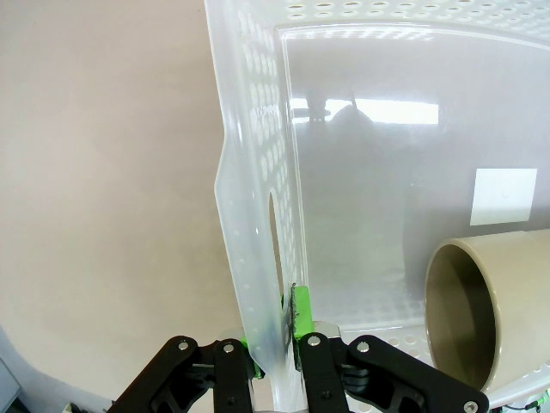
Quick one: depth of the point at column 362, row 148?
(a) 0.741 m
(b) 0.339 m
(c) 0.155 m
c
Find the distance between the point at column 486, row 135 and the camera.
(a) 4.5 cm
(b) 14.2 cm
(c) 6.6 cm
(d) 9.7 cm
b
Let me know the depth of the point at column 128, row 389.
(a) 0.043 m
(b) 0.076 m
b
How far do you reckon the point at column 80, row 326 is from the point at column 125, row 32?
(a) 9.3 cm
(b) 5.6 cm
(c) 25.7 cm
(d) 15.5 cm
c
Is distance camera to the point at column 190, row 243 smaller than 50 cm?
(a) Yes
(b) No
a
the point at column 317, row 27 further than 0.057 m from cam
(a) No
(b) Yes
b
